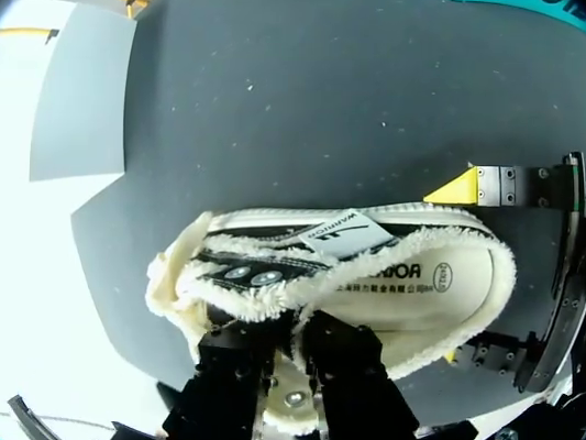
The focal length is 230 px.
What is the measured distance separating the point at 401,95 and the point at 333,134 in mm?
57

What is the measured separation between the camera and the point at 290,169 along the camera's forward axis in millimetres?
164

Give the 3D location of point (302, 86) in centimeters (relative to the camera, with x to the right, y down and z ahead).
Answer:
(0.8, -9.8, 15.1)

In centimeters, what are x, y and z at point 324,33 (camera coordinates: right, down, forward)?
(2.6, -14.4, 13.6)

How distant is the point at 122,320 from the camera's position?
12.90 inches

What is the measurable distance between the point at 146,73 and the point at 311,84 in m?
0.229

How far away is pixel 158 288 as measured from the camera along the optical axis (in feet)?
0.389

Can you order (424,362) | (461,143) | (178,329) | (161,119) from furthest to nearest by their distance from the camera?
(178,329), (161,119), (461,143), (424,362)

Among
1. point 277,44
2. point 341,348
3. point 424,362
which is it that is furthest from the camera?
point 277,44

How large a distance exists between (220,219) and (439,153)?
153 mm

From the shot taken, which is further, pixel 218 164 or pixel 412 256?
pixel 218 164

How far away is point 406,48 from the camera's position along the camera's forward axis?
0.117 metres

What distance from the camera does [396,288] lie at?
12.4cm

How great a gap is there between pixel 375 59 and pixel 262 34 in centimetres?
10.0

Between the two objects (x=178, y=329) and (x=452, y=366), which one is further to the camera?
(x=178, y=329)

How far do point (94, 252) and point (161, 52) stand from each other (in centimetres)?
38.2

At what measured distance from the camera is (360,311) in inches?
5.24

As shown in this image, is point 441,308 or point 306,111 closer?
point 441,308

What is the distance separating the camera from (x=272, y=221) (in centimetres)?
14.4

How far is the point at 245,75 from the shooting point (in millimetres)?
165

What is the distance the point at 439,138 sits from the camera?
123mm

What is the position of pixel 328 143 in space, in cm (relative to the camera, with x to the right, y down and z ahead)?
(2.4, -5.2, 15.2)

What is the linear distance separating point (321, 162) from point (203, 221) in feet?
0.293
